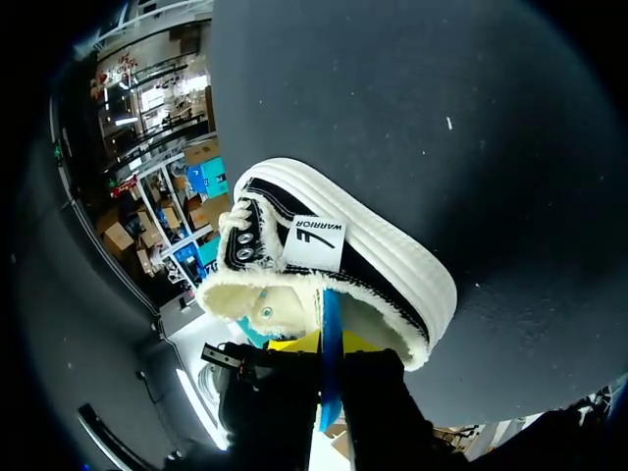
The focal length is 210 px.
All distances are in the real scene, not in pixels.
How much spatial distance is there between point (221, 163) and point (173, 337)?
323.9 centimetres

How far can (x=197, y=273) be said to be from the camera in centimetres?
296.6

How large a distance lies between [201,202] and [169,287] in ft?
5.667

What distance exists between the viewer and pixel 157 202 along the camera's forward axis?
6.077ft

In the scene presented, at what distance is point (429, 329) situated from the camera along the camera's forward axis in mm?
97

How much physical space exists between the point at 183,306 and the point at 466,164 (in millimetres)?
3975

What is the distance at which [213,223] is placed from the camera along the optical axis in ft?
4.863

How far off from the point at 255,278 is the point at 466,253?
0.397 ft

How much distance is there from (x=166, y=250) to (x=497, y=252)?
309.7 cm

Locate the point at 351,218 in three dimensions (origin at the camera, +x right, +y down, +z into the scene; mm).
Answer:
(16, -21, 135)

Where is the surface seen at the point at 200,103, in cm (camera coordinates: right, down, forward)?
(-215.2, -249.2, 234.0)

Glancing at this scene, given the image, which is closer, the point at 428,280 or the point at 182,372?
the point at 428,280

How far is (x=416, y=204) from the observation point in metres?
0.112

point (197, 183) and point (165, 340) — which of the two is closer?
point (197, 183)

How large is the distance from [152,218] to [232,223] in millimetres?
2667

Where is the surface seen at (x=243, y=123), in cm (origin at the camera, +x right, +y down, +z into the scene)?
(-12.0, -18.3, 23.9)

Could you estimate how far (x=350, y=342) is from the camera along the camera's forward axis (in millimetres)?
90

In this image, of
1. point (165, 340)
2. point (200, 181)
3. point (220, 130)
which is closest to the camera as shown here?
point (220, 130)

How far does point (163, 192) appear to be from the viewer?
6.077 feet

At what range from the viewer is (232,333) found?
2995 millimetres

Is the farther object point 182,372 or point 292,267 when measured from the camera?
point 182,372

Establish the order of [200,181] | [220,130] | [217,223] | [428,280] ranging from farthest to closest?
[217,223]
[200,181]
[220,130]
[428,280]

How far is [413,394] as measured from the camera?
0.229 metres
